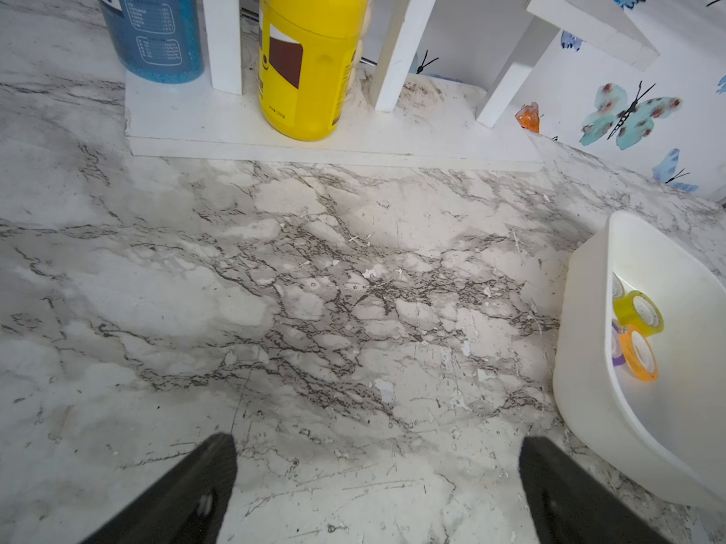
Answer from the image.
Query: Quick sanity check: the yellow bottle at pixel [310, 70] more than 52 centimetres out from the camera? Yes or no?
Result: no
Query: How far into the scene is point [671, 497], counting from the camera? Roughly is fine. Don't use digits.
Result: twenty-one centimetres
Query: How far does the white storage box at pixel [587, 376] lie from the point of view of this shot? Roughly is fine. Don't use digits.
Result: twenty-one centimetres
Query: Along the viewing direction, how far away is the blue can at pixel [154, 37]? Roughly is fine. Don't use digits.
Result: twenty-three centimetres
